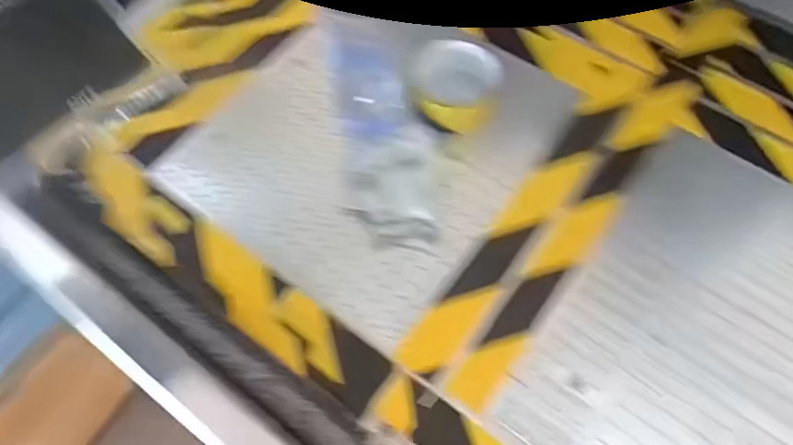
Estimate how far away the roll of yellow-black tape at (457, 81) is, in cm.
52.9
